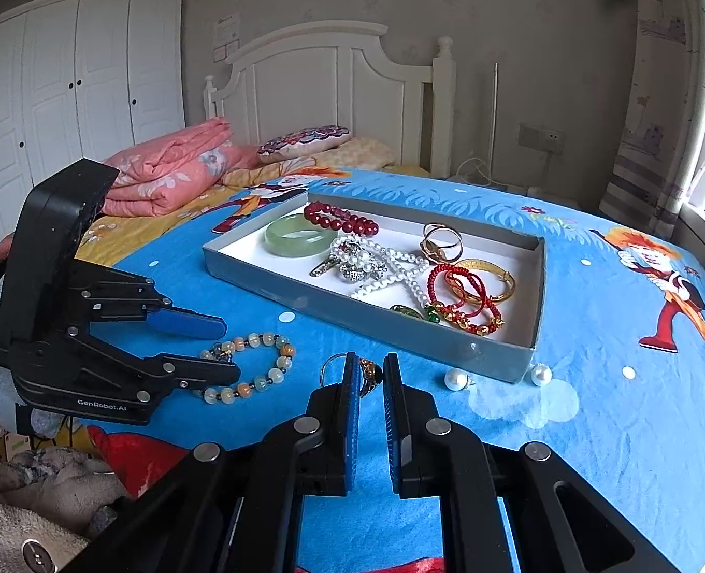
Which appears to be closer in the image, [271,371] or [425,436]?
[425,436]

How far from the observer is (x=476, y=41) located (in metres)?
0.85

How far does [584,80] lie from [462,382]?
1201mm

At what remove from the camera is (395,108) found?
1.14 meters

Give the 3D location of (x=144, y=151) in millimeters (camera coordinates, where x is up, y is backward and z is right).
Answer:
(511, -955, -802)

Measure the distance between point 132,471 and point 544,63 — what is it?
136.1 cm

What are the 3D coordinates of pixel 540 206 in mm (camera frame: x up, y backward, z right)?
(129, -438, 299)

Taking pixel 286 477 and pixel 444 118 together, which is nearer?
pixel 286 477

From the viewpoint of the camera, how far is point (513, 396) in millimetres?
169

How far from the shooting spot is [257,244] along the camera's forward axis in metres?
0.34

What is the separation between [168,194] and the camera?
956 millimetres

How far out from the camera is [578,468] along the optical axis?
0.395 feet

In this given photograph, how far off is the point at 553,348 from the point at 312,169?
22.87 inches

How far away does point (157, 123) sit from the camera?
1755 mm

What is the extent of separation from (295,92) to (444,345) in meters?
1.54

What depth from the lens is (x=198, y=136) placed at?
109.8 centimetres

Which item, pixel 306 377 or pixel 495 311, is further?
pixel 495 311
